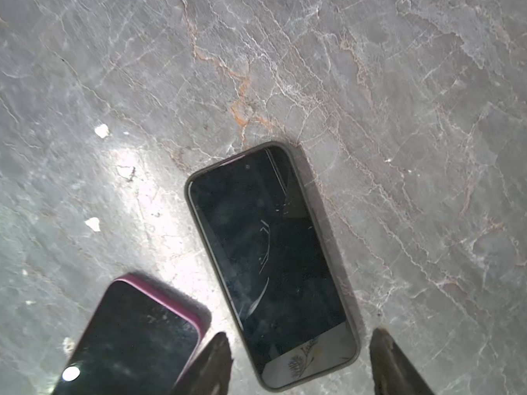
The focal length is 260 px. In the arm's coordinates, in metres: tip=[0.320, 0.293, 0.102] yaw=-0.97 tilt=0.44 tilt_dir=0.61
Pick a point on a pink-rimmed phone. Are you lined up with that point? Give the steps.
Pink-rimmed phone: pixel (130, 350)
Spot straight below the gripper: (296, 274)
Error right in the picture ≈ -0.113 m
Error up in the picture ≈ -0.048 m
Picture right, in the arm's axes = (cos(yaw), sin(yaw)) = (cos(-0.97), sin(-0.97)) = (0.565, -0.825)
Picture up, in the arm's axes = (-sin(yaw), cos(yaw)) = (0.825, 0.565)
Move = error right × picture right + error up × picture up = -0.113 × (0.565, -0.825) + (-0.048) × (0.825, 0.565) = (-0.103, 0.066) m
New position = tip + move = (0.320, 0.293) + (-0.103, 0.066) = (0.217, 0.359) m
Distance to move = √((-0.103)² + 0.066²) = 0.122 m
Lined up (within 0.02 m)? 0.122 ≥ 0.02, so no
